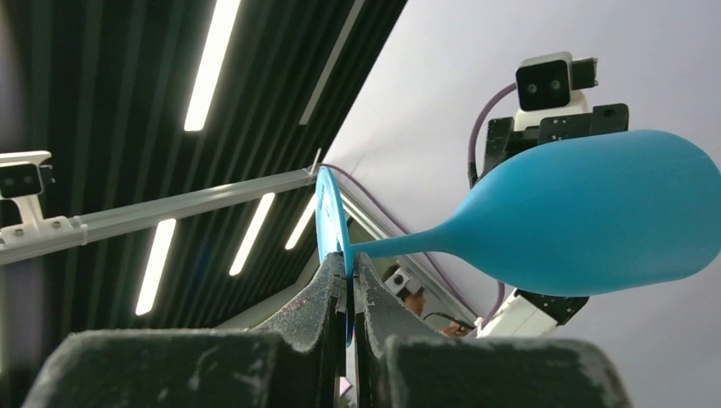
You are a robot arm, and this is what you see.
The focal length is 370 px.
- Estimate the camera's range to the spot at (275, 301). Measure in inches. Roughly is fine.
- 166 inches.
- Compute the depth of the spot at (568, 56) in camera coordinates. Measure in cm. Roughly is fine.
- 31 centimeters.
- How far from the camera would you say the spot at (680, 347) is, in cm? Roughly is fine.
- 62 centimeters.
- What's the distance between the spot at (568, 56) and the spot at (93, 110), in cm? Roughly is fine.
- 186 centimeters.
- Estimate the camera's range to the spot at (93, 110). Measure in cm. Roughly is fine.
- 157 centimeters.
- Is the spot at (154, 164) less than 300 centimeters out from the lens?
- Yes.
